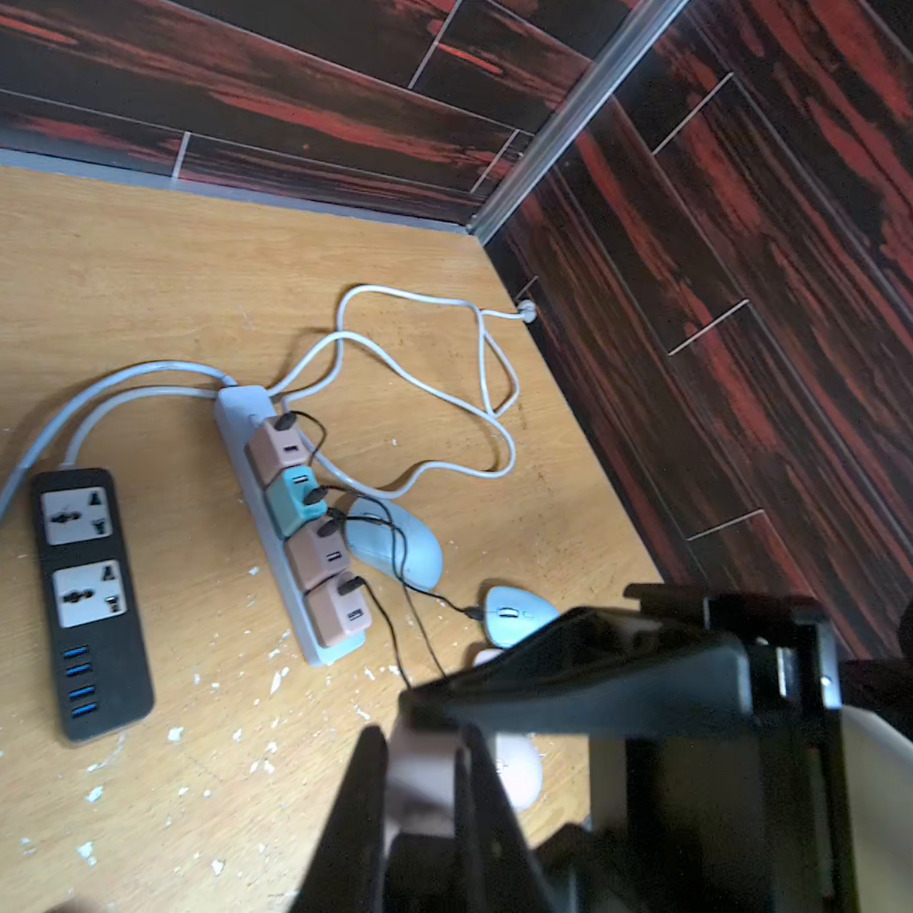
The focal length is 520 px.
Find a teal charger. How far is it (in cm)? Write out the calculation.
Pixel: (285, 494)
Endpoints: (282, 472), (304, 523)
Size in the image = √((304 − 282)² + (523 − 472)²) = 56 px
Physical size ≈ 3.9 cm
Depth = focal length × physical size ÷ size in the image = 520 × 3.9 ÷ 56 = 36.2 cm
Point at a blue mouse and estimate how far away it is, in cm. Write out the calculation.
Pixel: (518, 610)
Endpoints: (485, 627), (535, 595)
Size in the image = √((535 − 485)² + (627 − 595)²) = 59 px
Physical size ≈ 6.2 cm
Depth = focal length × physical size ÷ size in the image = 520 × 6.2 ÷ 59 = 54.6 cm
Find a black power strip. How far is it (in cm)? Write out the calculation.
Pixel: (99, 662)
Endpoints: (70, 469), (110, 730)
Size in the image = √((110 − 70)² + (730 − 469)²) = 264 px
Physical size ≈ 15.6 cm
Depth = focal length × physical size ÷ size in the image = 520 × 15.6 ÷ 264 = 30.7 cm
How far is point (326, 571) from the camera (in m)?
0.38
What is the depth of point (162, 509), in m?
0.40
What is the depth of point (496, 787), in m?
0.08
